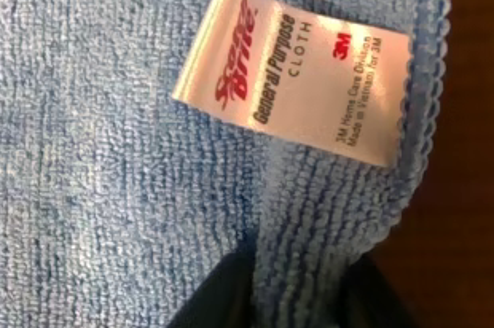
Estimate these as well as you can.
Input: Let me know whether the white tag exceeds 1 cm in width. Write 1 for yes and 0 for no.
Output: 1
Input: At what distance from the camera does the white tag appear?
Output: 8.9 cm
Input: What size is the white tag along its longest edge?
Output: 3.9 cm
